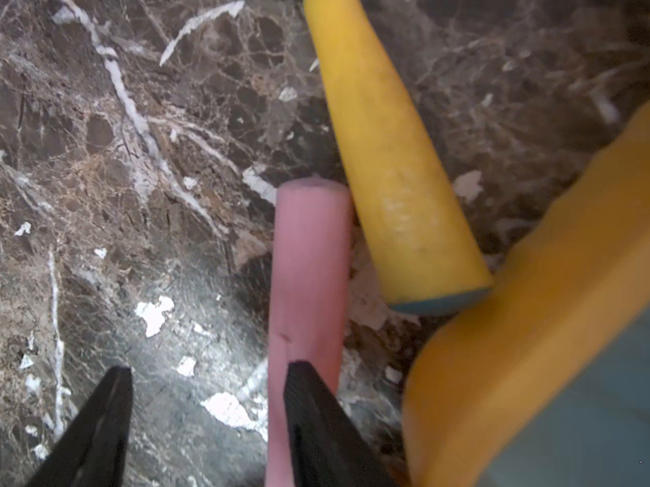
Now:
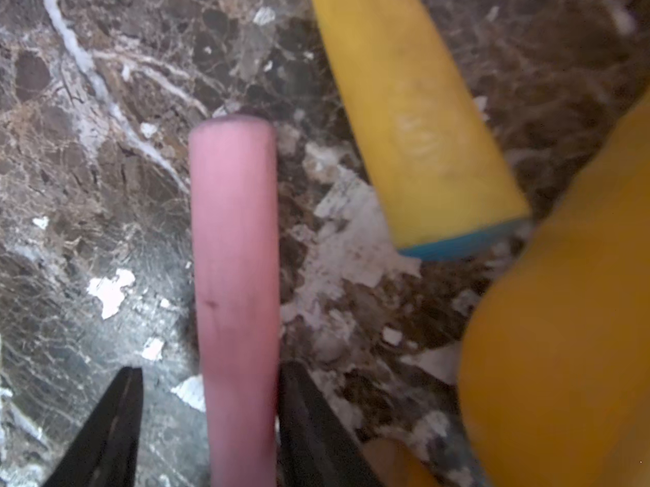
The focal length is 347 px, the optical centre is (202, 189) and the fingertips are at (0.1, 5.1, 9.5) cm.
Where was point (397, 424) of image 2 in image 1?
[396, 454]
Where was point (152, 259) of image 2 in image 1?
[188, 290]
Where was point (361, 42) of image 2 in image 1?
[359, 134]
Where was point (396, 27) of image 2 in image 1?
[386, 126]
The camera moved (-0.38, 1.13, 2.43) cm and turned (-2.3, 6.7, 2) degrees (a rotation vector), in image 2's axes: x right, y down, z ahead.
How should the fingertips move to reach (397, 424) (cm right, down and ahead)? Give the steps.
Match in image 1: (396, 454)
Lens distortion: small
Without the rotation = (396, 454) rotated by (2.3, -6.7, -2) degrees = (349, 413)
Parallax in x = 349 - 397 = -48 px
Pixels from centre = 349 - 202 = 147 px
Depth = (focal length * move right - pixels from centre * move ahead) / parallax = (347 * (-0.38) - 147 * 2.43) / (-48) = (-131.86 - 357.21) / (-48) = -489.07 / (-48) = 10.2 cm
Right of the camera ~ 5.7 cm
Down from the camera ~ 6.5 cm
Offset = (right, down, depth) - fingertips = (5.7, 6.5, 10.2) - (0.1, 5.1, 9.5) = (5.6, 1.4, 0.7) cm
Would the fingertips close on that exact spot? no
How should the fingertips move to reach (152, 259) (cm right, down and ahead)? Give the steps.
Match in image 1: (188, 290)
Lens distortion: small, but non-square pixels can throw off triangulation
Depth by eye ~ 12.1 cm
Right of the camera = (x - centre x) * depth / focal length = (152 - 202) * 12.1 / 347 = -1.7 cm
Down from the camera = (y - centre y) * depth / focal length = (259 - 189) * 12.1 / 347 = 2.4 cm
Offset = (right, down, depth) - fingertips = (-1.7, 2.4, 12.1) - (0.1, 5.1, 9.5) = (-1.8, -2.7, 2.6) cm
Would the fingertips close on that exact spot? no
